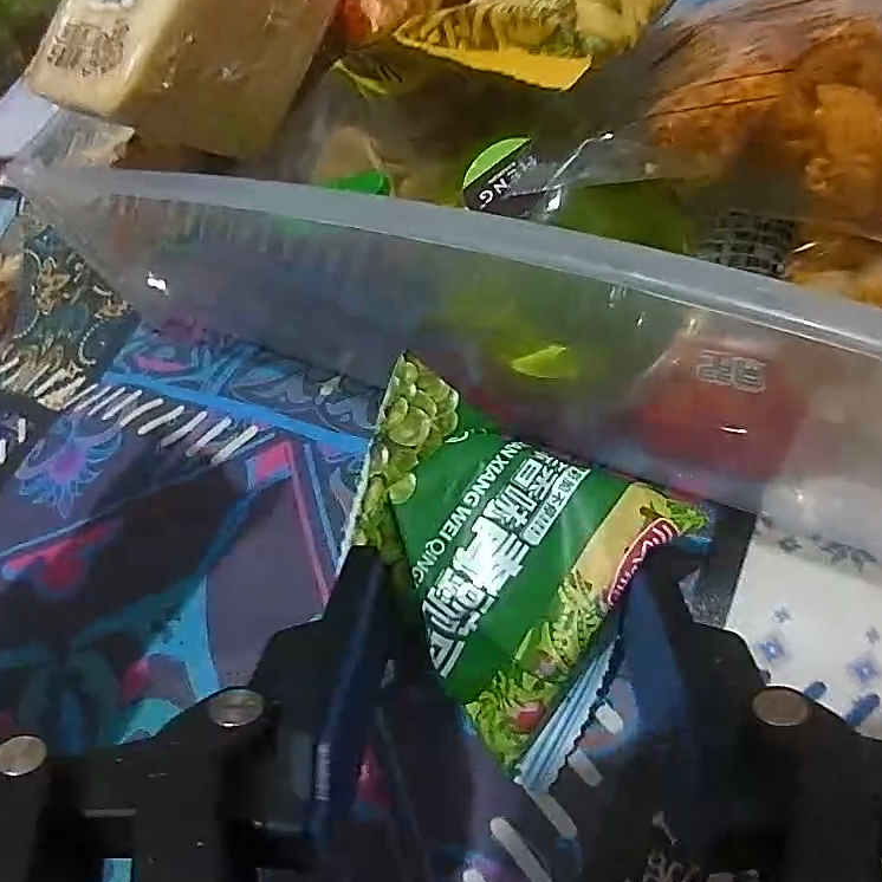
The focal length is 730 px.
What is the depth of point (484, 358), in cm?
12.6
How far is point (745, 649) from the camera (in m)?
0.089
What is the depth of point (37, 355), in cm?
23.6
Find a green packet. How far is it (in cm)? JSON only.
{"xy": [517, 546], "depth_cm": 11.3}
